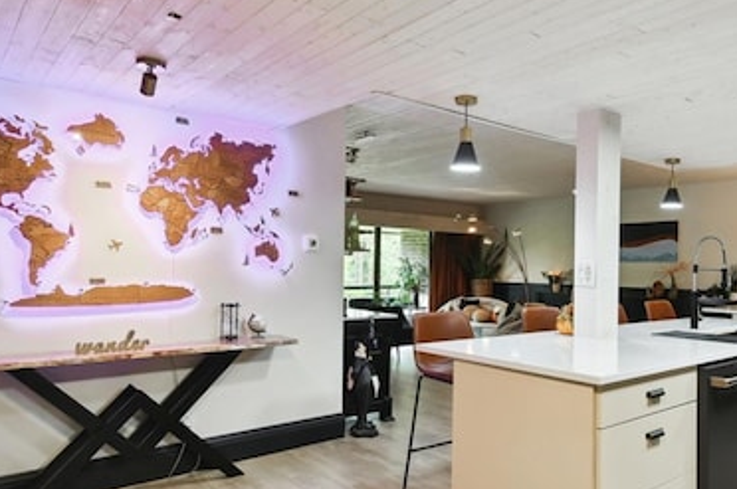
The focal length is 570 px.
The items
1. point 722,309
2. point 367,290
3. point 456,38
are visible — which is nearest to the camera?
point 456,38

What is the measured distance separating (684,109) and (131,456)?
3.66 meters

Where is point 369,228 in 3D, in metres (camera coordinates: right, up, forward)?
(0.06, 0.25, 9.26)

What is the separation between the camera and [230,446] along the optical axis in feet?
12.1

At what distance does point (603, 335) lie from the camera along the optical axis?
3.04 m

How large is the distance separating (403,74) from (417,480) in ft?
7.55

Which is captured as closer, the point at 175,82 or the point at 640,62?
the point at 640,62

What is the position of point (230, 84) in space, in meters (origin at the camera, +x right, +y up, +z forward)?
(-0.67, 0.80, 2.94)

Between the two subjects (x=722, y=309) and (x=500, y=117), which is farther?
(x=722, y=309)

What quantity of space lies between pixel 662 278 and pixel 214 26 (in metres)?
7.18

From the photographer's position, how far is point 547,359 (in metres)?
2.26

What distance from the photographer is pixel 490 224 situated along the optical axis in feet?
33.6

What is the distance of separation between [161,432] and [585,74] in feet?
9.95

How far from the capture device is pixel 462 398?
247 cm

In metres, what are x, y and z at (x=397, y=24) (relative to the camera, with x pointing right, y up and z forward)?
(0.11, 0.80, 2.09)

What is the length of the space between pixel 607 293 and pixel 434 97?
1447mm

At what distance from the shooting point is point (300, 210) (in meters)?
4.02

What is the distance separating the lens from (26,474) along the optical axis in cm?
314

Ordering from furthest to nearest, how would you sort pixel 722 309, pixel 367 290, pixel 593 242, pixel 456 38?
1. pixel 367 290
2. pixel 722 309
3. pixel 593 242
4. pixel 456 38

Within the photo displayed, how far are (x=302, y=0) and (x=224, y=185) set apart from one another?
196cm

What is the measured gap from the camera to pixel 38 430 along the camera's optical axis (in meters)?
3.19

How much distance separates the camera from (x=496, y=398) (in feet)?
7.58

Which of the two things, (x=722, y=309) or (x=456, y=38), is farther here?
(x=722, y=309)
